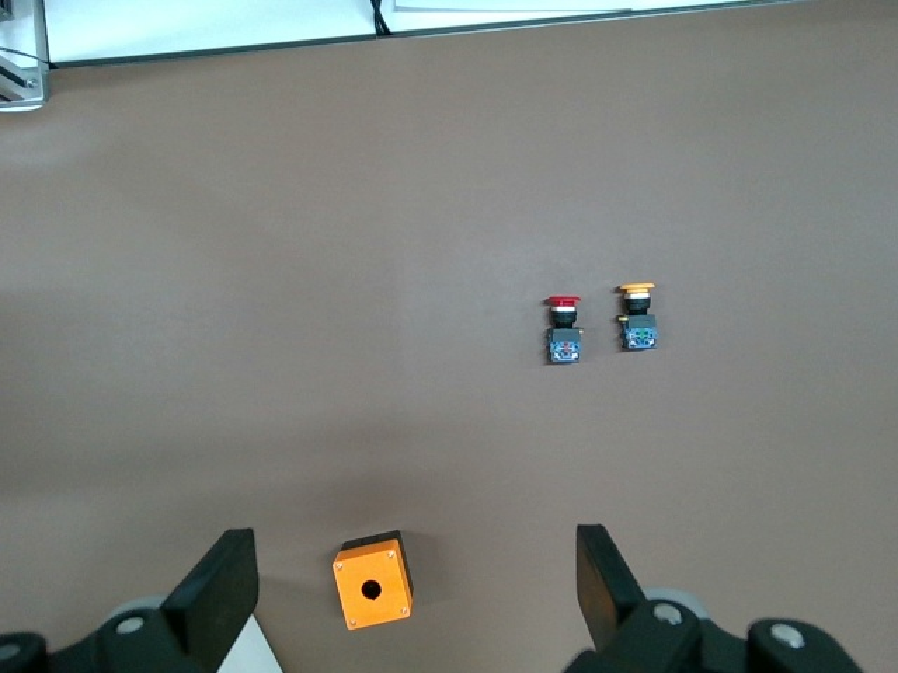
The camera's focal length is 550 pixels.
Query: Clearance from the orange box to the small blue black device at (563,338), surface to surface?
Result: 27 centimetres
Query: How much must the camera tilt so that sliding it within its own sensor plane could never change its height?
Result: 1 deg
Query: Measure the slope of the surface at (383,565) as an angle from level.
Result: 2 deg
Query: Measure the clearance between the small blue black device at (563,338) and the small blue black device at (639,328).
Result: 5 centimetres
